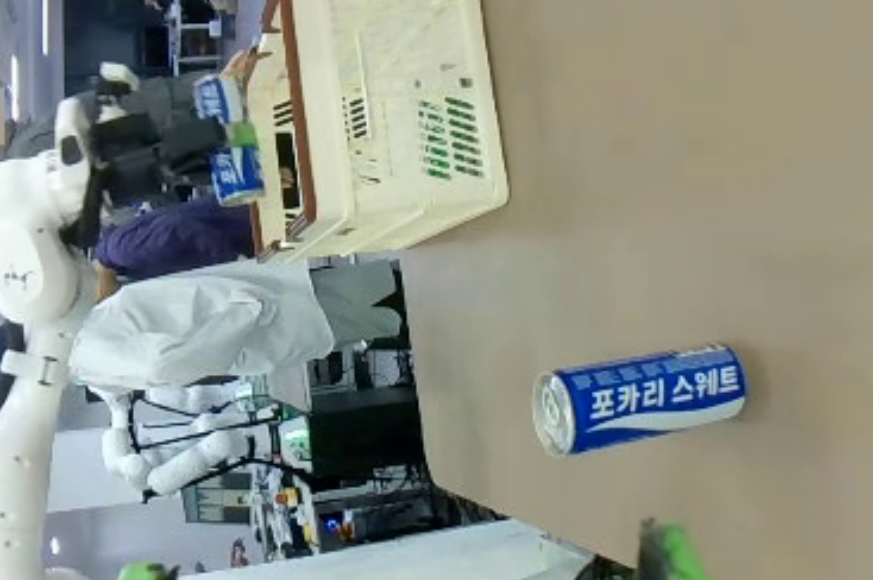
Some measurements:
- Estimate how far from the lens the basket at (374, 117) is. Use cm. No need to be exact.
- 79 centimetres
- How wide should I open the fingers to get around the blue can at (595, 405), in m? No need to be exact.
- 0.05 metres
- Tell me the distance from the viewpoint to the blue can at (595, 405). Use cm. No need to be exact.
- 49 centimetres
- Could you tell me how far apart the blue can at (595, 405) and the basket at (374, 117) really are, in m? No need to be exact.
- 0.41 metres
